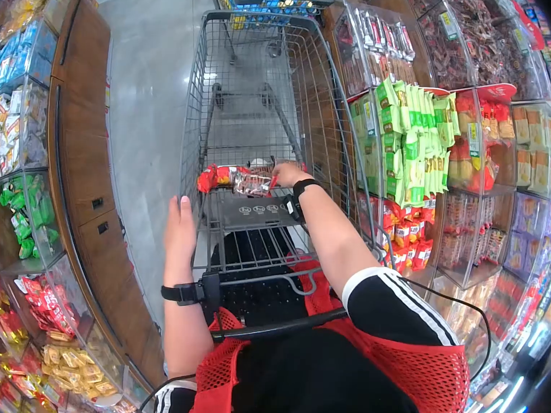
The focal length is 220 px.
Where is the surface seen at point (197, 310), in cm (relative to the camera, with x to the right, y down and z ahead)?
(-12.7, 17.5, 32.3)

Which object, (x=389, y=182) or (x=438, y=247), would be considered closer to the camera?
(x=389, y=182)

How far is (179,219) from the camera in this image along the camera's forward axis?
0.361 meters

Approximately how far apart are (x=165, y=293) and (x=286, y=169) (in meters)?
0.396

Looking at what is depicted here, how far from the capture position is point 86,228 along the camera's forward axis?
0.707m

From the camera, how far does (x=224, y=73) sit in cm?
116.4

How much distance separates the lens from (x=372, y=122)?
0.523 m

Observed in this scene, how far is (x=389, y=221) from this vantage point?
24.06 inches

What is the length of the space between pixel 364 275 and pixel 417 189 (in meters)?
0.389

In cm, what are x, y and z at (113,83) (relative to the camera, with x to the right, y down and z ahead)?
(-99.0, -75.8, 93.4)

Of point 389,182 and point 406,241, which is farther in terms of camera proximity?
point 406,241

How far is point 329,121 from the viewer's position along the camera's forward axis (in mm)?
834

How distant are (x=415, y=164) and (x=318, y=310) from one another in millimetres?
414

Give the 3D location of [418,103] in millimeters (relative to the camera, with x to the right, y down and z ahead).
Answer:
(399, -274, 463)

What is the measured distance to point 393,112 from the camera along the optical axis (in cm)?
44.5

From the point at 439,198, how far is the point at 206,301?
0.774 m

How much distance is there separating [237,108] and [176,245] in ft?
3.667

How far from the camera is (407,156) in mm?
447

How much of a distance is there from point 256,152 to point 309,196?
105.2 centimetres

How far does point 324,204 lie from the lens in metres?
0.417
